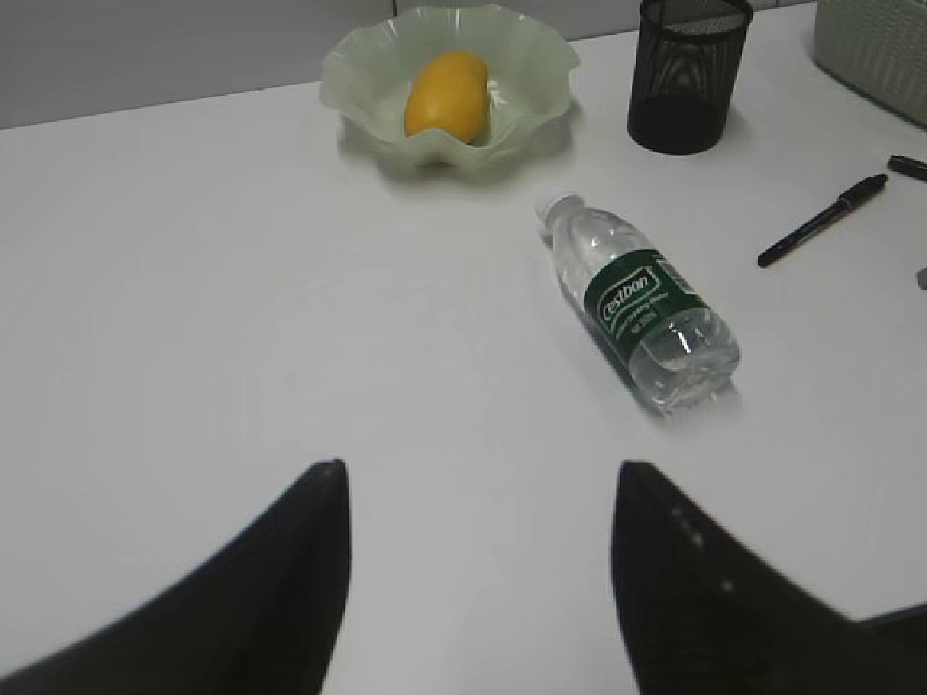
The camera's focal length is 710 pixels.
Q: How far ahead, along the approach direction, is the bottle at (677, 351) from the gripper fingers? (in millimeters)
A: 260
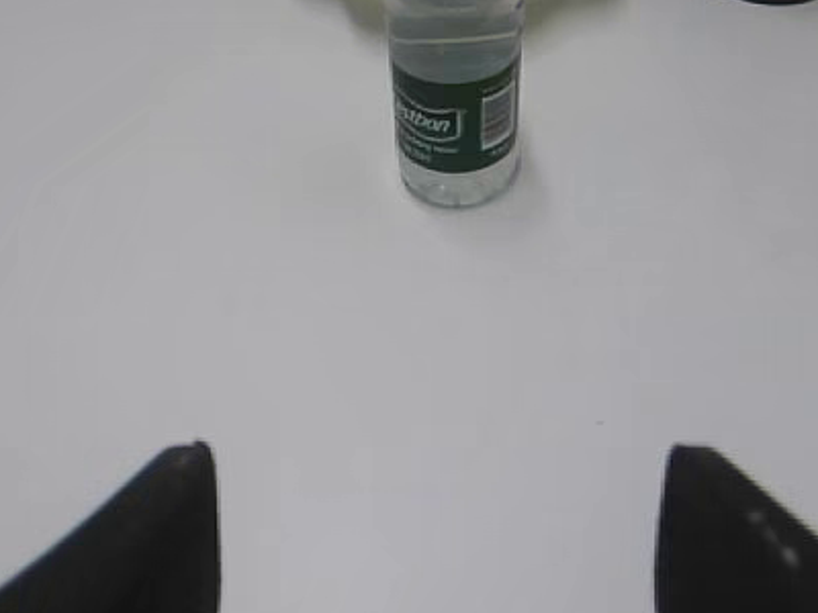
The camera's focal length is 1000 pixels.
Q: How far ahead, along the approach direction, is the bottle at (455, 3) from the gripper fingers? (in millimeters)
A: 307
